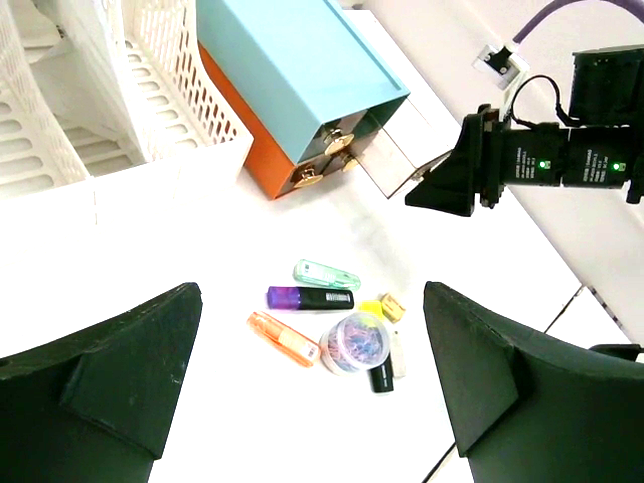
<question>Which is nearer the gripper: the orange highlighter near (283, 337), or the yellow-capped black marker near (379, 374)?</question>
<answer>orange highlighter</answer>
